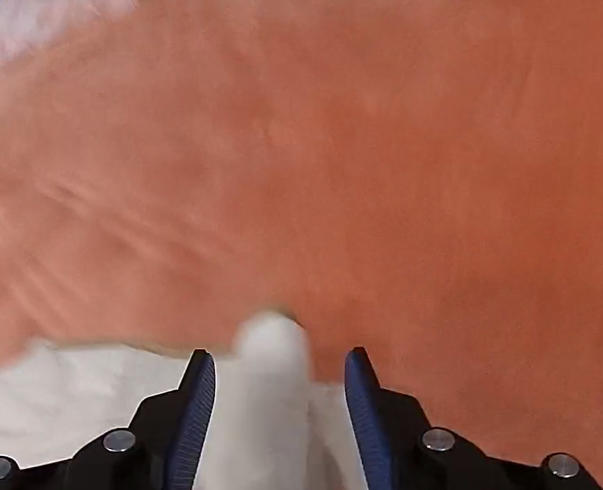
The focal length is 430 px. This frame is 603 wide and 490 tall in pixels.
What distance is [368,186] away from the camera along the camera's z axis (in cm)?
27.8

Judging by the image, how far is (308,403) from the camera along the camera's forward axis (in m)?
0.187

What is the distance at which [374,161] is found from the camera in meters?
0.293

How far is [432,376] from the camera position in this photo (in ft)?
0.601

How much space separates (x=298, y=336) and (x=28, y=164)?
1.432 ft

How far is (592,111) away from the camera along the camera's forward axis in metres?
0.282

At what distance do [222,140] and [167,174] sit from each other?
0.056 meters

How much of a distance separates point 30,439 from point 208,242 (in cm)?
16.8

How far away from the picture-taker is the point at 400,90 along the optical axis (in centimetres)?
35.2

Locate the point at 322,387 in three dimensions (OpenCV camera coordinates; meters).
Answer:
(0.010, 0.066, 0.192)

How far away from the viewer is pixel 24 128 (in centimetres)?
54.9

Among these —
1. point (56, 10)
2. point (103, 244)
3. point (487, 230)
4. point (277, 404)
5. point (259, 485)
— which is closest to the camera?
point (259, 485)

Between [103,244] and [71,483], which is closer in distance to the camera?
[71,483]

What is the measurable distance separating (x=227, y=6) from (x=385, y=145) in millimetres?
546

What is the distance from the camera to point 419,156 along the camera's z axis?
28.7 cm

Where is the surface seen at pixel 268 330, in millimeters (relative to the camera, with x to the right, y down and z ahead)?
(-17, 43, 216)

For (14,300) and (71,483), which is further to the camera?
(14,300)

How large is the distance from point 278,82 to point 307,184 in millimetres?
172

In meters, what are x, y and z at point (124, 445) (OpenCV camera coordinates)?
(-0.034, 0.039, 0.072)

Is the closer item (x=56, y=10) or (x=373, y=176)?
(x=373, y=176)

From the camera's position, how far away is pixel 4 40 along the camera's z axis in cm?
98.7

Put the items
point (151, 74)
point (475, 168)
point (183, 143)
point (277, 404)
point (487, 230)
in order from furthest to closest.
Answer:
1. point (151, 74)
2. point (183, 143)
3. point (475, 168)
4. point (487, 230)
5. point (277, 404)
